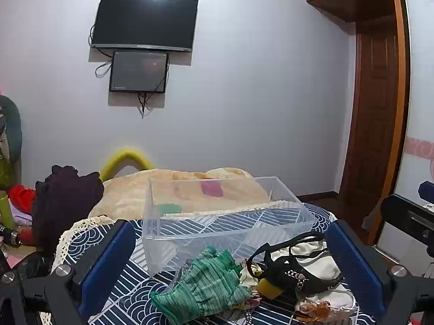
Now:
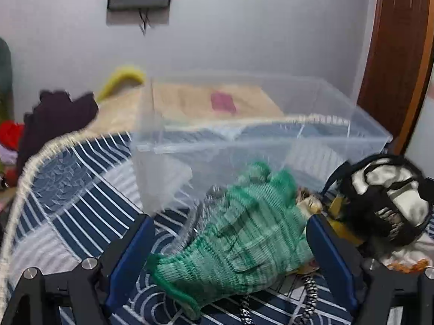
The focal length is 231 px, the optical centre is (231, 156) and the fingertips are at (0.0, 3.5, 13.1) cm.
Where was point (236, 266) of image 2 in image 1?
[197, 298]
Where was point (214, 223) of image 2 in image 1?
[186, 277]
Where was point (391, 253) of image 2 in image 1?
[305, 298]
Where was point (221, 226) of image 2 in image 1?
[188, 278]
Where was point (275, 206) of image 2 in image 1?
[218, 269]
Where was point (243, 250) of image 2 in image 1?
[200, 290]
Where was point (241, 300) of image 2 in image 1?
[204, 322]
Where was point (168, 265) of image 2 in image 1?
[162, 296]
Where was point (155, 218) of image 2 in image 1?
[155, 276]
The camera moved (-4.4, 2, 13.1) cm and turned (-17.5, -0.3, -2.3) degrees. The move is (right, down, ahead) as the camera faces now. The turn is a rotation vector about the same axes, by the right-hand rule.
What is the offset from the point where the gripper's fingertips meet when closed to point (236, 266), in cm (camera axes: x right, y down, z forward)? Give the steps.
Match in image 1: (197, 298)
Lens distortion: too large to triangulate
Depth by eye ≈ 12.1 cm
Right of the camera ≈ 0.3 cm
Down from the camera ≈ 6.3 cm
From the fingertips = (right, down, depth) − fingertips = (0.3, 6.3, 12.1) − (0.0, 3.5, 13.1) = (0.3, 2.8, -1.0) cm
Would the fingertips close on that exact spot? no
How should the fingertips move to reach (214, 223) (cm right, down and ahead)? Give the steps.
Match in image 1: (186, 277)
Lens distortion: too large to triangulate
Depth by eye ≈ 13.0 cm
Right of the camera = (x − centre x) × depth ÷ focal length = (214 − 231) × 13.0 ÷ 231 = -1.0 cm
Down from the camera = (y − centre y) × depth ÷ focal length = (223 − 156) × 13.0 ÷ 231 = 3.8 cm
From the fingertips = (right, down, depth) − fingertips = (-1.0, 3.8, 13.0) − (0.0, 3.5, 13.1) = (-1.0, 0.3, -0.1) cm
Would the fingertips close on that exact spot? yes
